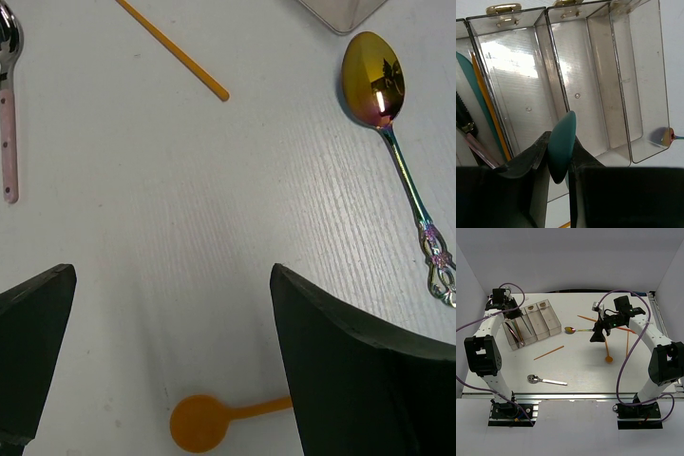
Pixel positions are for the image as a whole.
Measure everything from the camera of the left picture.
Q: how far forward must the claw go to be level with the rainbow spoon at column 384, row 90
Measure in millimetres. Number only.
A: 166
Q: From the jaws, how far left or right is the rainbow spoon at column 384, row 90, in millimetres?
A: 146 to the right
